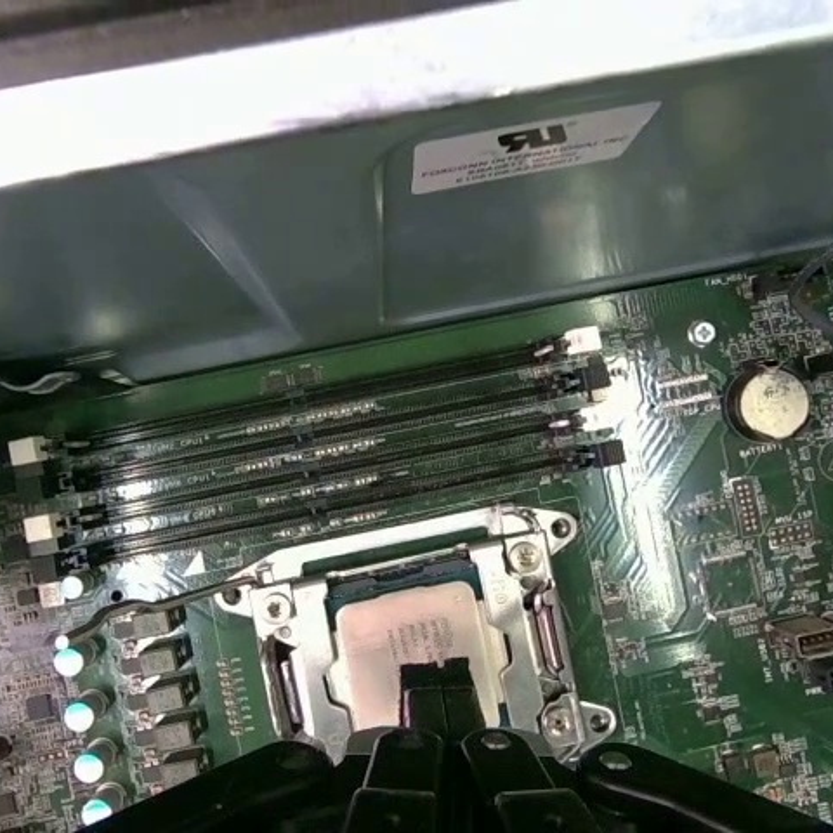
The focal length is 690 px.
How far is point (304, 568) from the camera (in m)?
0.19
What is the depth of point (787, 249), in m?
0.19
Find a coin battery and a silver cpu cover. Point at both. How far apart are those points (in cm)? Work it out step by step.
Coin battery: pixel (766, 405), depth ~ 19.3 cm
Silver cpu cover: pixel (282, 667), depth ~ 18.9 cm
Gap across the image ~ 15.3 cm
Depth gap = 19.3 - 18.9 = 0.4 cm
Total distance = sqrt(gap across the image**2 + depth gap**2) = sqrt(15.3**2 + 0.4**2) = 15.3 cm
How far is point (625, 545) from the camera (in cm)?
19.6
